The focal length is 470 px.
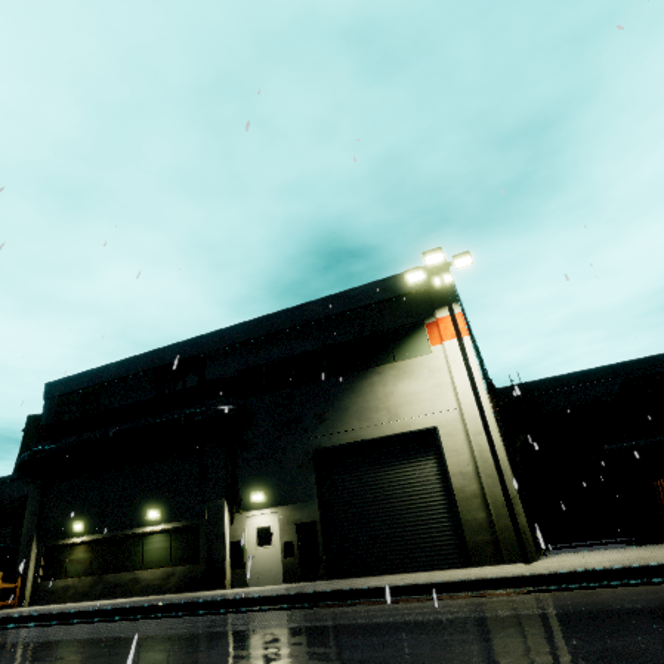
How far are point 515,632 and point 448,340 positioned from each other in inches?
528

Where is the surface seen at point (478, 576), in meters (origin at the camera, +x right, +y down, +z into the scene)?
(3.23, 5.48, 11.64)

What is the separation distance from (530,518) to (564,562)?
1348 cm

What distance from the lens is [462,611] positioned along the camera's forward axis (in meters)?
8.25

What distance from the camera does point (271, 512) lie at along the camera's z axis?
19.3 metres

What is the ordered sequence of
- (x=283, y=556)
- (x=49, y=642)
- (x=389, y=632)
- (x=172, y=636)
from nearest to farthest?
(x=389, y=632)
(x=172, y=636)
(x=49, y=642)
(x=283, y=556)

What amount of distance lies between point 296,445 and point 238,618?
31.4ft

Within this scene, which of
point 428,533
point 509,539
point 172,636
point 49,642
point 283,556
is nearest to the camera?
point 172,636

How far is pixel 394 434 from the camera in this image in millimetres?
18601

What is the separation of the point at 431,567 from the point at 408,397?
567 centimetres

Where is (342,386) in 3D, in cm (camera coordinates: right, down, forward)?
(34, 224, 2002)

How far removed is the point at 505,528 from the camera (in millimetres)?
16219

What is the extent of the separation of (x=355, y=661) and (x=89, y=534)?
21329mm

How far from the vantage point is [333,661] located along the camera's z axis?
530 cm

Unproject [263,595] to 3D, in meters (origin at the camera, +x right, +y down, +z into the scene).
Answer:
(-1.73, 6.40, 12.09)

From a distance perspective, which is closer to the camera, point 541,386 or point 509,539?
point 509,539

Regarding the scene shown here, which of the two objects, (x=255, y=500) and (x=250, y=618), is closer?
(x=250, y=618)

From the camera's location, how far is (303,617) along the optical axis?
954 cm

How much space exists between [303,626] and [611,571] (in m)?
5.89

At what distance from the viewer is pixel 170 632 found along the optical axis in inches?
363

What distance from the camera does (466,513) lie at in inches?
666

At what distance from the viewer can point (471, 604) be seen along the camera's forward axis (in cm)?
911

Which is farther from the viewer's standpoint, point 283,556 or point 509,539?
point 283,556
